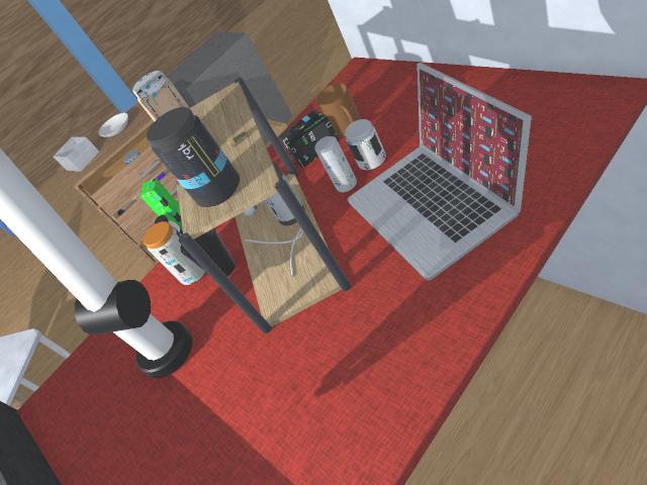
Query: depth of the jar at 172,253
Use m. Format: JSON
Result: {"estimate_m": 1.17}
Query: How far away does point 45,434 sit from the point where this was shot, in m? Format: JSON
Result: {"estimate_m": 1.13}
Query: In this image, is the box at 306,137 over 0.7 metres away from the camera? Format: JSON
Result: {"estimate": true}
Query: Given point 227,263 and point 62,226, return the one closer to the camera. Format: JSON
Result: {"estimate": "point 62,226"}
Query: Tell me the distance between the jar at 172,253 and the box at 306,137. Use m. Format: JSON
Result: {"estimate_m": 0.44}
Query: please estimate depth for point 395,36
Use m. Format: JSON
Result: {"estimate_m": 1.45}
Query: Figure out whether point 595,229 or point 314,174 is nearer the camera. Format: JSON
Result: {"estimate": "point 314,174"}
